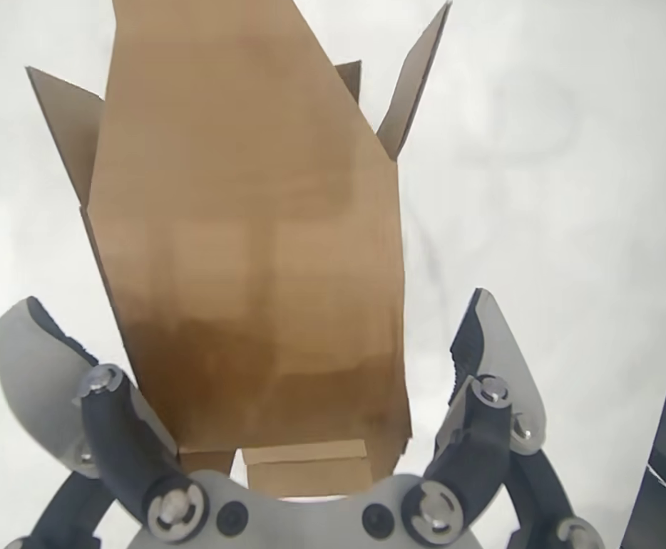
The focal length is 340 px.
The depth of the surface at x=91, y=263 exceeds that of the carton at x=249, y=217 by 73 mm.
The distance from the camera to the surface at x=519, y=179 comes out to 196 mm.
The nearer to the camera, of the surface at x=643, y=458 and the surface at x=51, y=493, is the surface at x=51, y=493.
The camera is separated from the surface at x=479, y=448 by 69 mm.
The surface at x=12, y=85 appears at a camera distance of 130 mm.
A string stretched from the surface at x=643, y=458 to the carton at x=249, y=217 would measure 387 mm.
